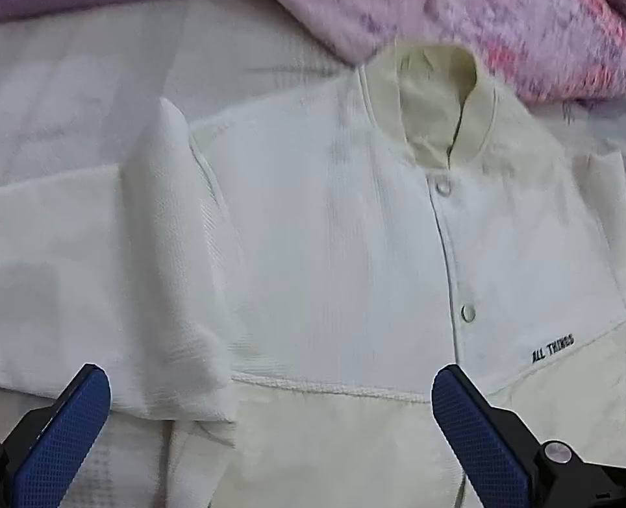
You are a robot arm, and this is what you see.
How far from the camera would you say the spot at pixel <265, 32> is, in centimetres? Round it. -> 45 cm
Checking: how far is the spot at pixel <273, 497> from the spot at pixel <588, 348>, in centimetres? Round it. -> 33 cm
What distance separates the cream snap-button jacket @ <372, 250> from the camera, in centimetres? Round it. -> 35 cm
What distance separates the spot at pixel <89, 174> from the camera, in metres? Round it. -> 0.33 m
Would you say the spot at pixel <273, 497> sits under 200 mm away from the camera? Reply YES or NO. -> NO
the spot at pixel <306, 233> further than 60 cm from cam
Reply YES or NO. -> NO
